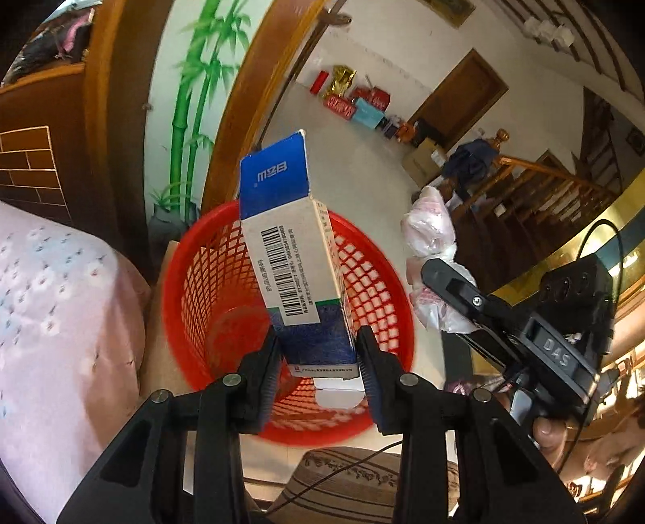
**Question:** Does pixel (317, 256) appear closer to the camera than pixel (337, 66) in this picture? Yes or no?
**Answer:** Yes.

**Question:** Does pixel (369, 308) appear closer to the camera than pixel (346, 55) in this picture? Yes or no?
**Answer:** Yes.

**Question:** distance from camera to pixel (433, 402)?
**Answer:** 6 cm or so.

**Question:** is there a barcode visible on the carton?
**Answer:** Yes, there's a barcode on its white side.

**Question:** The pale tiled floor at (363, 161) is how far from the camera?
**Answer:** It's about 229 cm away.

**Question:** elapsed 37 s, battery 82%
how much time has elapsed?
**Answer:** 37 s have elapsed.

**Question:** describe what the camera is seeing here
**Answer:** A black gripper holds a blue and white box over a red plastic basket in a home with pale flooring, a wooden staircase and a bamboo picture.

